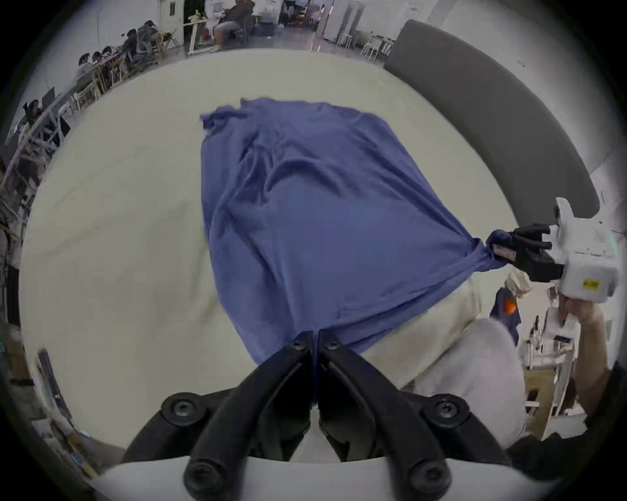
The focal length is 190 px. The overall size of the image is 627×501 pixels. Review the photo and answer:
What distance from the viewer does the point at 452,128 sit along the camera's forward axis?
23.49 inches

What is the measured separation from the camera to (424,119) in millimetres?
529

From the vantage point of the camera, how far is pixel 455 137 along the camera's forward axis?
1.793 ft

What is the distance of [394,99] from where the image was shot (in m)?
0.544
